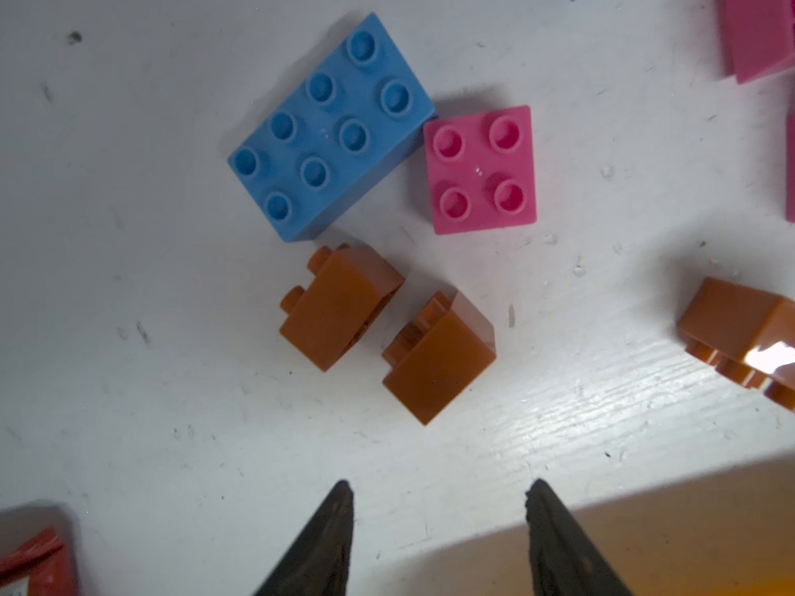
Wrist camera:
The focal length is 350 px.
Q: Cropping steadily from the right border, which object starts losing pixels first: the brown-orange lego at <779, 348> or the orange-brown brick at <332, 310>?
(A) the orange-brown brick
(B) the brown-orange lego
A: B
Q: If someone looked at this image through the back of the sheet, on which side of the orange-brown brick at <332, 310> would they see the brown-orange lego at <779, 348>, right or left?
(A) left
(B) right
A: A
